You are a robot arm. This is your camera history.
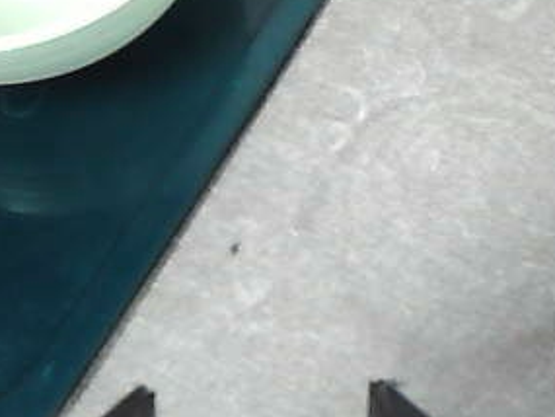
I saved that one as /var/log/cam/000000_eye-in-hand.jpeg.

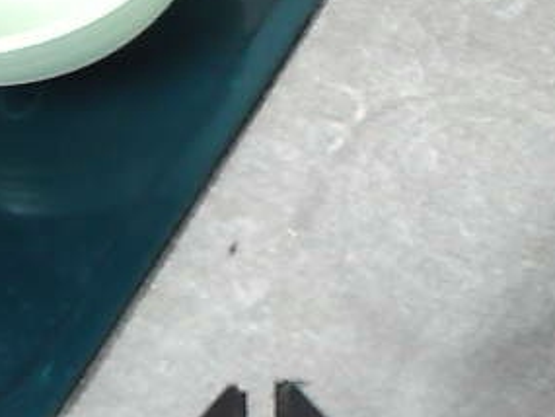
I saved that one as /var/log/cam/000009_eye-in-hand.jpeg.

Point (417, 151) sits 10.3 inches from the camera.
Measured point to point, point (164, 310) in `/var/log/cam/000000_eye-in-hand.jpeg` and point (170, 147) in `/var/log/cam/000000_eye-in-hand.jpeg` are 1.9 inches apart.
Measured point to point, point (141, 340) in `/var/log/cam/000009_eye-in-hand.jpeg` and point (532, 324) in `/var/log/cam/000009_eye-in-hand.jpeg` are 4.3 inches apart.
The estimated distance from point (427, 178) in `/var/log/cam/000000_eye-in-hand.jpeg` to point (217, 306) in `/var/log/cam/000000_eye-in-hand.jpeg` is 2.8 inches.
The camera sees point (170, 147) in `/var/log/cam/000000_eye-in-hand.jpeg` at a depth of 10.3 inches.
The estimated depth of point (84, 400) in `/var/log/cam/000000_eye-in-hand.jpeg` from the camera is 9.4 inches.
